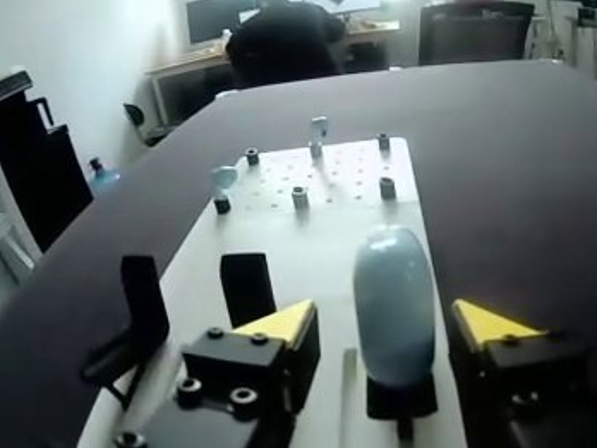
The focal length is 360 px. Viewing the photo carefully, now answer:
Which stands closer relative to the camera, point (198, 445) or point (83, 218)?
point (198, 445)

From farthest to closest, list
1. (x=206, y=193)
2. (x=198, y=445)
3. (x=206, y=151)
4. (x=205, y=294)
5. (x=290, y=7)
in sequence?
(x=290, y=7), (x=206, y=151), (x=206, y=193), (x=205, y=294), (x=198, y=445)

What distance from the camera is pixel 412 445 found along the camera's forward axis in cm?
10.2

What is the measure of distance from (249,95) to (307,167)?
1.324 ft

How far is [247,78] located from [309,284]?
65.74 inches

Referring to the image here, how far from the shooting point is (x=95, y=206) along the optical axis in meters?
0.354

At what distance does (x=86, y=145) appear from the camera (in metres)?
1.771

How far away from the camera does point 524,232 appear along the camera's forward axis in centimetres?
18.0

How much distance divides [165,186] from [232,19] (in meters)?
2.311

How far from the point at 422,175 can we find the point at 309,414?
0.199m

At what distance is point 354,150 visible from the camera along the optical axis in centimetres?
31.0

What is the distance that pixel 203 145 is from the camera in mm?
442

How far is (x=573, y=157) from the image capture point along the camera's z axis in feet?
0.752

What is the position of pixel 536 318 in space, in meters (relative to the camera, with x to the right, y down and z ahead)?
(0.103, 0.047, 0.133)

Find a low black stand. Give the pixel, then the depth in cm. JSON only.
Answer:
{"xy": [402, 399], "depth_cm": 9.6}

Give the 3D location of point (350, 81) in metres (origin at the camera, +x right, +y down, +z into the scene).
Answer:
(0.085, -0.245, 0.584)

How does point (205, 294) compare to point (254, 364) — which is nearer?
point (254, 364)

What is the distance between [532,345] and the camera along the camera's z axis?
71 millimetres
